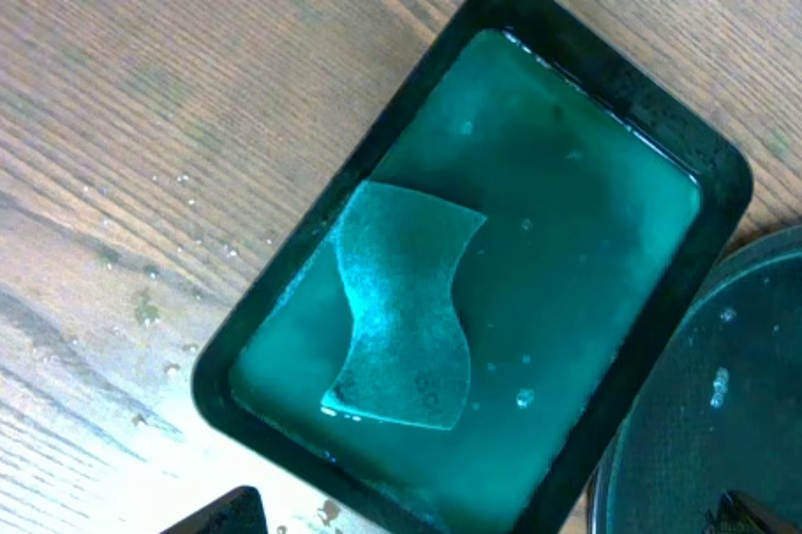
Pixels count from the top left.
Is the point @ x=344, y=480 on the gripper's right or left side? left
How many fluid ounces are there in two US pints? 32 US fluid ounces
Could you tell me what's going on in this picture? A dark rectangular tray with a blue-green interior holds a flat, curvy teal piece, and it sits on a wooden surface sprinkled with droplets beside a dark round object.
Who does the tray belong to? Can't tell from the photo.
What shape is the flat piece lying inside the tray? It is a four-cornered piece with wavy, S-curved long sides.
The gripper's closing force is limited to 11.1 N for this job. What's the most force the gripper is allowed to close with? The closing force is limited to 11.1 N.
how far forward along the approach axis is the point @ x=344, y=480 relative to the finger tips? 6.0 in
